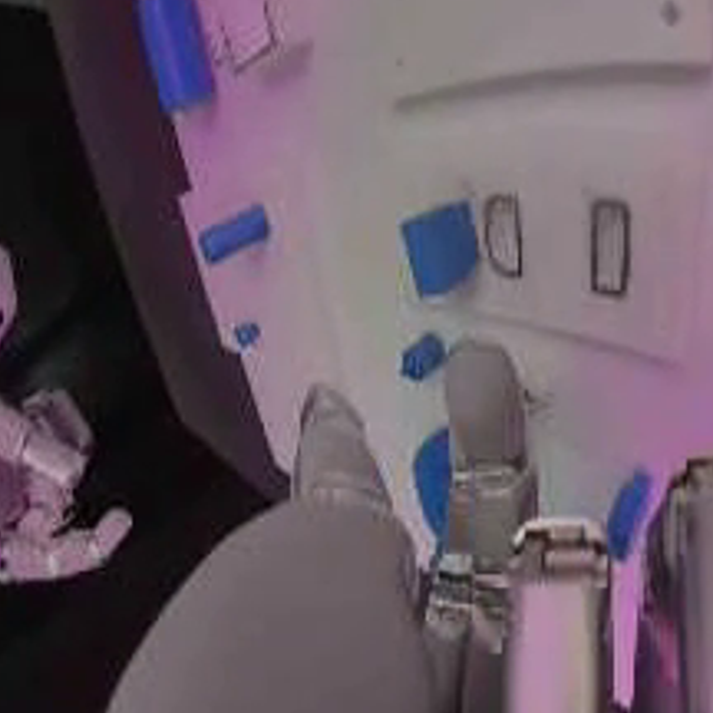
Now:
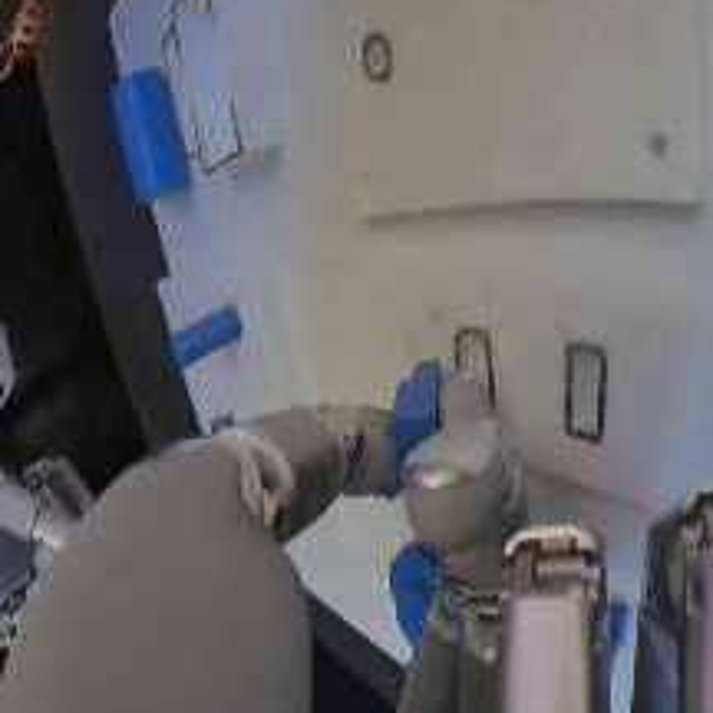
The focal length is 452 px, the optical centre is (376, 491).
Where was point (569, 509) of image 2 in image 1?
[595, 373]
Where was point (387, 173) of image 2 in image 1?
[419, 53]
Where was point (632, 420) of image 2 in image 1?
[654, 275]
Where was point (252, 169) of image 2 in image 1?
[281, 69]
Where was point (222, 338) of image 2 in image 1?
[247, 239]
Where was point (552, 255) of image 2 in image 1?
[576, 121]
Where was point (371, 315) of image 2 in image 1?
[401, 193]
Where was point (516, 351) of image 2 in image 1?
[544, 213]
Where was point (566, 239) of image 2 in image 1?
[589, 105]
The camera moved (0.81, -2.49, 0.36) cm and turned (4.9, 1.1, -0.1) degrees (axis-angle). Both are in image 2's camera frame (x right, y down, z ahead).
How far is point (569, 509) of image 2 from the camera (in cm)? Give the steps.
In image 1: (595, 373)
Lens distortion: too large to triangulate
Depth by eye ≈ 14.1 cm
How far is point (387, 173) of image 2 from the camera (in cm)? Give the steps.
In image 1: (419, 53)
Lens distortion: too large to triangulate
Depth by eye ≈ 12.5 cm
